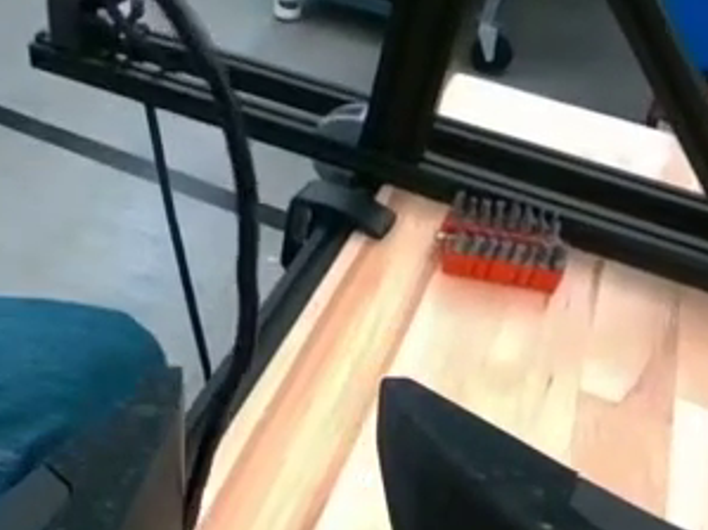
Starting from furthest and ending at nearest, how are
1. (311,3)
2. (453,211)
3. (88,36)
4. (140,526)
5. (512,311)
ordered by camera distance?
(311,3)
(88,36)
(453,211)
(512,311)
(140,526)

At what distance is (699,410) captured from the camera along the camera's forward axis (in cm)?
40.6

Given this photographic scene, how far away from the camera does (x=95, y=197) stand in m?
1.593

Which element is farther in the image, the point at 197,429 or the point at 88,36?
the point at 88,36

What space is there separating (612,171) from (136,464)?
0.499m

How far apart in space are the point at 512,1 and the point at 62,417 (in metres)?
2.661

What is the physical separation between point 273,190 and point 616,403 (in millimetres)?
1365

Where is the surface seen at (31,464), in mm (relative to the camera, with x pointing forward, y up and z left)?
(445, -124, 199)

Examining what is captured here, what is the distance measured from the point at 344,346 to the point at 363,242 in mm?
87

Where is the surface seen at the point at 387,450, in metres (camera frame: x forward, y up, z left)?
(0.101, -0.024, -0.004)

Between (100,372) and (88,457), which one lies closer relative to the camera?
(88,457)

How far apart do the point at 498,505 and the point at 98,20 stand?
52.0 cm

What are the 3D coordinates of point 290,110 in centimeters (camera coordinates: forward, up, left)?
(52.2, 10.5, 4.5)

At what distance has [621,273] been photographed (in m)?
0.482

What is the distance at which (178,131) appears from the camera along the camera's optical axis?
6.035ft

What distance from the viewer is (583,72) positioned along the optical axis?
2460mm

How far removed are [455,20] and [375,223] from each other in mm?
121

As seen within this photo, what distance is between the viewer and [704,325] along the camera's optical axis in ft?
1.501

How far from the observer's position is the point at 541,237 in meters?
0.460

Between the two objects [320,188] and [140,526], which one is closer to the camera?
[140,526]

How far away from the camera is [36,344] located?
0.467 metres

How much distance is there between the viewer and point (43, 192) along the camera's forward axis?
157.3 cm

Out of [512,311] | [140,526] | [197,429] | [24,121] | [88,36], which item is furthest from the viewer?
[24,121]
